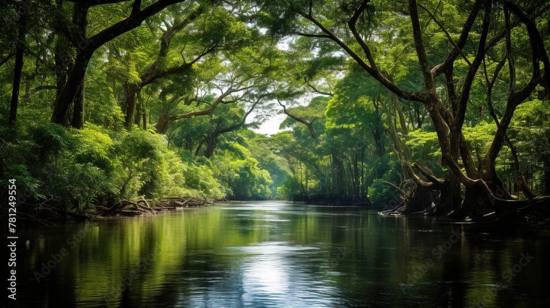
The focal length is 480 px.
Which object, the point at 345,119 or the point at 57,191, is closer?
the point at 57,191

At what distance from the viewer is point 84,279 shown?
5.74 m

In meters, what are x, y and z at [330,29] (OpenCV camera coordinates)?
(2.76, -6.13, 23.55)

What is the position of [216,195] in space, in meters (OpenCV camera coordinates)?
(-6.14, 4.40, 50.47)

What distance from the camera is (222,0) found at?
26328mm

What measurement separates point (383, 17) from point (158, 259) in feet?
56.0

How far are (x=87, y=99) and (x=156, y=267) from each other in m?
14.6

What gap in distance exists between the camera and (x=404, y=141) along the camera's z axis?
30.1 meters

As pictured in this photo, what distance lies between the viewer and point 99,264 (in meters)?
6.90

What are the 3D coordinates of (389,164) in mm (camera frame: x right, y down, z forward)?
(8467, 792, 35188)

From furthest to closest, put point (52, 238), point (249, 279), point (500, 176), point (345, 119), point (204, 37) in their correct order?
1. point (345, 119)
2. point (204, 37)
3. point (500, 176)
4. point (52, 238)
5. point (249, 279)

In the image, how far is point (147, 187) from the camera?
24562 millimetres

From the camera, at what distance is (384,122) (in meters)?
38.5

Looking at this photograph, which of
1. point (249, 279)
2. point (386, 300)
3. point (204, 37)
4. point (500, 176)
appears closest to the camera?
point (386, 300)

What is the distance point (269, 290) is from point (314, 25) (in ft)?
77.3

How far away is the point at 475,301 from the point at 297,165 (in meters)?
61.1

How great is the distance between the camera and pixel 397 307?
4496 mm

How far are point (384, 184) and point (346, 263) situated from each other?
2770 centimetres

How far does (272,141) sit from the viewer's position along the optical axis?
192ft

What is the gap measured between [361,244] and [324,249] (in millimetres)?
1247

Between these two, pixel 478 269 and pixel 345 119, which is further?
pixel 345 119

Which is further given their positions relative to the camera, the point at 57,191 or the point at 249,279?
the point at 57,191

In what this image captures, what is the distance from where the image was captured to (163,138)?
22.6 metres
